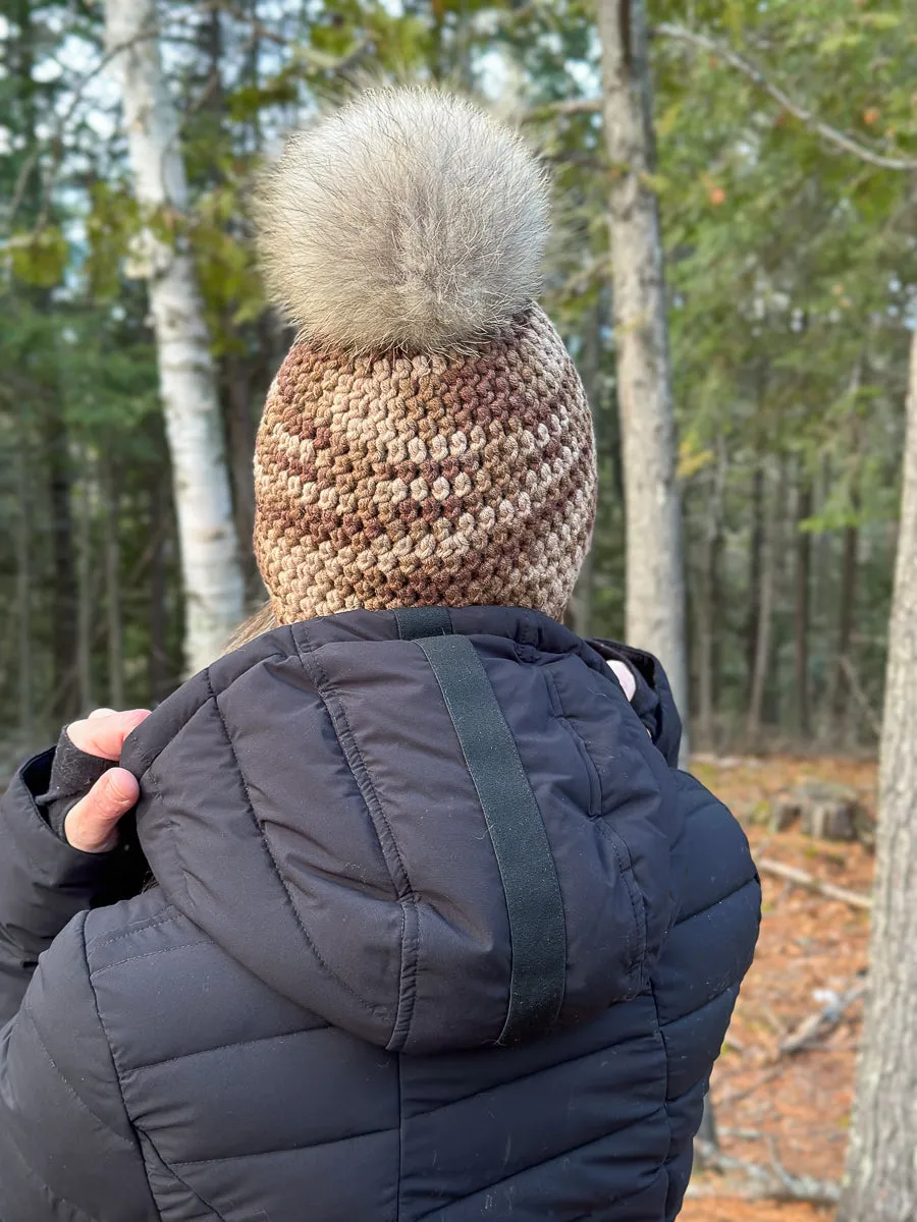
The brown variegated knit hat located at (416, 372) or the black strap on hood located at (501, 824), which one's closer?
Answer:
The black strap on hood.
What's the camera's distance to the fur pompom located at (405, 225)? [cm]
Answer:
89.2 cm.
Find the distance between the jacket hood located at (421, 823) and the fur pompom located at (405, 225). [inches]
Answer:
15.2 in.
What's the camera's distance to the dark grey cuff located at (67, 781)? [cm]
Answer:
88.3 cm.
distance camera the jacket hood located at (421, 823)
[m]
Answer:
0.760 m.
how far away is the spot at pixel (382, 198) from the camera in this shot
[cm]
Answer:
89.3 cm.
